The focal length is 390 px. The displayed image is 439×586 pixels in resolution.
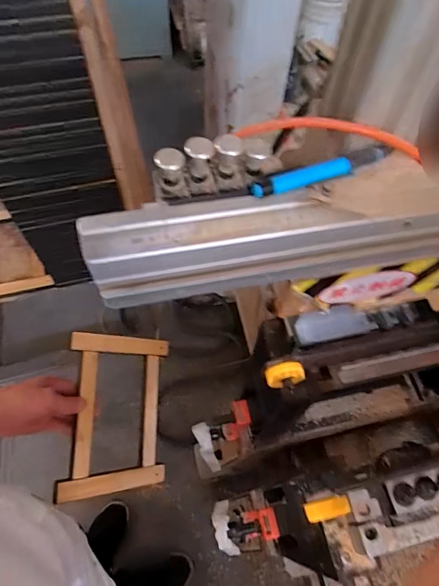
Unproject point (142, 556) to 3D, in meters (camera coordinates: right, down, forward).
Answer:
(-0.249, 0.856, 1.294)

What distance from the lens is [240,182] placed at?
29.6cm

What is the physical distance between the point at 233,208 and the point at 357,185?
0.321ft

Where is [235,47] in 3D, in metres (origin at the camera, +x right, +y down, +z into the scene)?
(0.031, -0.466, 0.746)

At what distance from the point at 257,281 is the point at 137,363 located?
49.90 inches

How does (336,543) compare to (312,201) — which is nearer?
(312,201)

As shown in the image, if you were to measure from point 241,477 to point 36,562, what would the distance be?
1.102 m

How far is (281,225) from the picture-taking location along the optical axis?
0.293m

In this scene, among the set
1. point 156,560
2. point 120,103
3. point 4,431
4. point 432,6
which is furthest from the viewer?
point 156,560

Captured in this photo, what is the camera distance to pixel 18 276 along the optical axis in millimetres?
912

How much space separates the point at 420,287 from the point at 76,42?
50.9 cm

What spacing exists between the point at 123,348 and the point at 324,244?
44.6 centimetres

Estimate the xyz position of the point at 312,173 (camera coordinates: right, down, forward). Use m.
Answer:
(0.070, -0.090, 0.295)

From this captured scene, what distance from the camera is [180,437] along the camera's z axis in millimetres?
1437

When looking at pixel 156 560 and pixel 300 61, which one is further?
pixel 156 560

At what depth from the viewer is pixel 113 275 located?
296 millimetres

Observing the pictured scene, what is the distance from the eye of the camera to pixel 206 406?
1.473 metres

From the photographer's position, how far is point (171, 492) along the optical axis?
1.381 m

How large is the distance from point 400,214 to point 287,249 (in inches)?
3.54

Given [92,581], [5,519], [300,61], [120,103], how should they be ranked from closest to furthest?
[5,519], [92,581], [120,103], [300,61]

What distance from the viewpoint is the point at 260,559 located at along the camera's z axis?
49.63 inches

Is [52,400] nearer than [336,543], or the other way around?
[336,543]

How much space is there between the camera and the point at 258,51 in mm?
755
